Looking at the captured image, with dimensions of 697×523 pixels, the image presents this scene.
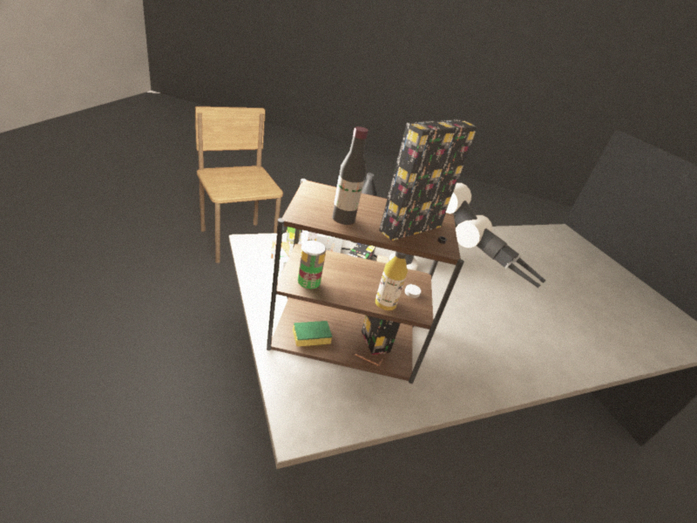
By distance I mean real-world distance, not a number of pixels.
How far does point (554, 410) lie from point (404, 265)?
1.62m

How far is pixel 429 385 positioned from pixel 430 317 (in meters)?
0.25

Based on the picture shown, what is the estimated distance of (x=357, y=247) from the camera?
166.5cm

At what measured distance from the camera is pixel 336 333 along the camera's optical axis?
1.33 m

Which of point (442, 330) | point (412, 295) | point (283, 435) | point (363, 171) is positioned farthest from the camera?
point (442, 330)

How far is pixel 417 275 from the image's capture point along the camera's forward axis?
4.218 feet

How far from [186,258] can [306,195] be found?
176.0 cm

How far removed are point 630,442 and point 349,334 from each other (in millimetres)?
1725

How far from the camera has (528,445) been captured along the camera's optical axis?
1.94 meters

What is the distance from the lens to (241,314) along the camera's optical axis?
7.547 feet

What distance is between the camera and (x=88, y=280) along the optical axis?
2.30m

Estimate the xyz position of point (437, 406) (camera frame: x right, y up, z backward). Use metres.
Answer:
(0.258, -0.418, -1.186)

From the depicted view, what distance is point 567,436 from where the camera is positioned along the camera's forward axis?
2027 millimetres

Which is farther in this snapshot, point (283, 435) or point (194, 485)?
point (194, 485)

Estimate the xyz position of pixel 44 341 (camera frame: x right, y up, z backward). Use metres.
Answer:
(-1.426, -0.375, -1.931)

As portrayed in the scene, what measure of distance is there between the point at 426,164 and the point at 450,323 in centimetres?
75.5

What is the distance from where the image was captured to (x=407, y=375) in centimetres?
124.0

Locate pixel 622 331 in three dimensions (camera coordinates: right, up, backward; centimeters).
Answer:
(109.3, -28.0, -164.0)

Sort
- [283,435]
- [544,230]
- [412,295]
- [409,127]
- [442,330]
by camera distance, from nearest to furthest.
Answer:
[409,127] < [283,435] < [412,295] < [442,330] < [544,230]

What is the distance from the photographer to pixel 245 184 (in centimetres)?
257.0

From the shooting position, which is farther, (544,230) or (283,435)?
(544,230)

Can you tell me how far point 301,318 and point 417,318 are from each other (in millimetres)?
417
